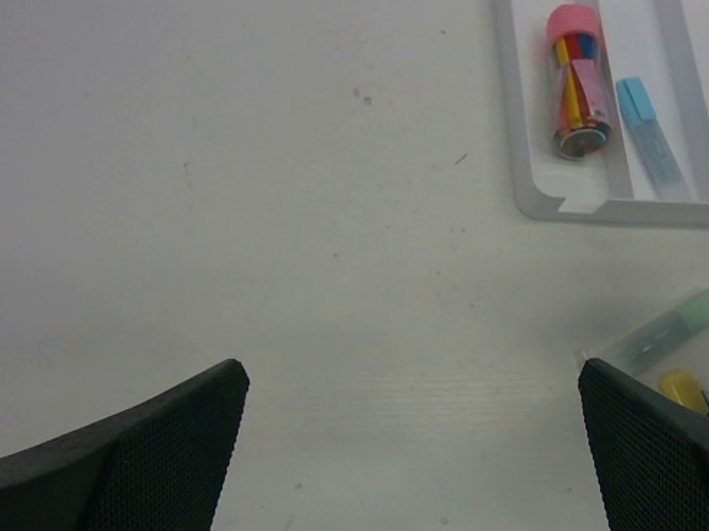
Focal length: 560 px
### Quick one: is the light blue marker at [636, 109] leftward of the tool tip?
No

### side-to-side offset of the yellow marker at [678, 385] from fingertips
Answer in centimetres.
Right by 18.0 centimeters

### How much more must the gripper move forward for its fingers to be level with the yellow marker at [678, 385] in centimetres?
Approx. 13.8 centimeters

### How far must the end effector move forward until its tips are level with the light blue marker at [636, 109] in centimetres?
Approx. 34.0 centimeters

